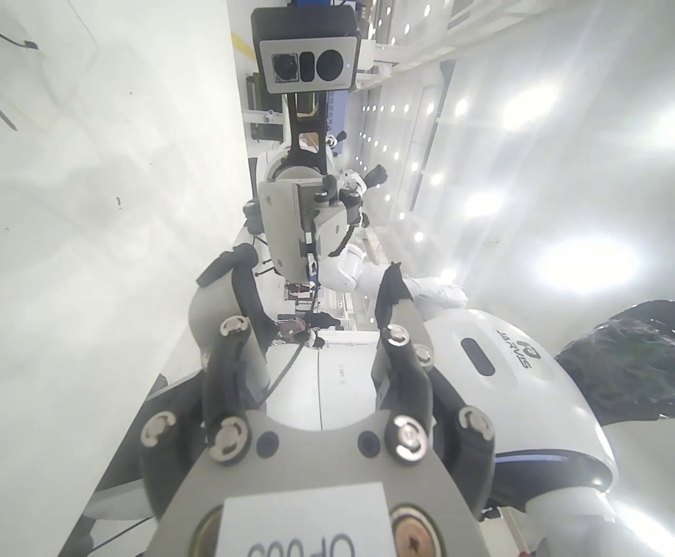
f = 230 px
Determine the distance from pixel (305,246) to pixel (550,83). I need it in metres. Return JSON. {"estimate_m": 5.37}
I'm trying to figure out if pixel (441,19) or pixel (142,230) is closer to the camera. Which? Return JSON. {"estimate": "pixel (142,230)"}
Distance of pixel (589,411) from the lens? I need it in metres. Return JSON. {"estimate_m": 0.36}
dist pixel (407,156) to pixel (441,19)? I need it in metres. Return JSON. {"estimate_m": 2.37}
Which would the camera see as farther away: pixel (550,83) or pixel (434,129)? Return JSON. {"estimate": "pixel (434,129)"}
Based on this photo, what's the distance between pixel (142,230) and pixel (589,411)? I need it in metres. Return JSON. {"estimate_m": 0.68}
